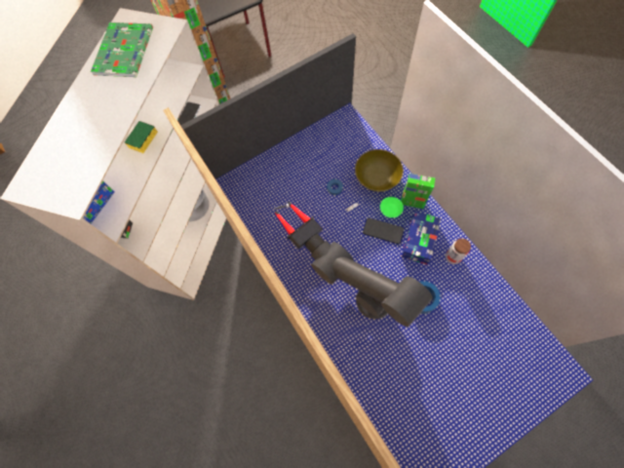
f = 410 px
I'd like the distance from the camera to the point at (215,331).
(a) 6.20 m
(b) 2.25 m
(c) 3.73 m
b
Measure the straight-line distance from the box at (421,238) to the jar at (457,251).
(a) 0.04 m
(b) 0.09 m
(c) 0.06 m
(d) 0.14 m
d
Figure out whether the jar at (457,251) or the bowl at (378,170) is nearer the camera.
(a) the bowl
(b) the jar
b
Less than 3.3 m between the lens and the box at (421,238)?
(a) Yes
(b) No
a
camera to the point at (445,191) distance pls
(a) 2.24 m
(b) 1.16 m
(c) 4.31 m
a
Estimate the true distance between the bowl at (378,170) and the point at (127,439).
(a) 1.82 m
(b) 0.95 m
a
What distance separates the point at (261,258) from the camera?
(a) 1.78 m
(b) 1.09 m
b
